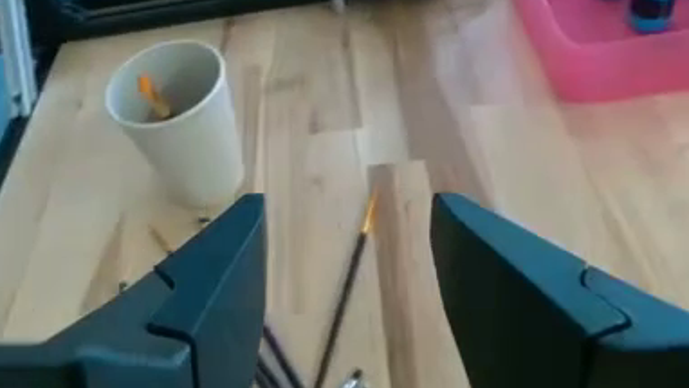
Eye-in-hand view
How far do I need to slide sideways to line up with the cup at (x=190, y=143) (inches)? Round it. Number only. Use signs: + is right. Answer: -3
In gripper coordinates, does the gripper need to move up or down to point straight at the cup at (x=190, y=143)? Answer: down
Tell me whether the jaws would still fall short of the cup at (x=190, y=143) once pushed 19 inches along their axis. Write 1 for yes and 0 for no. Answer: 0
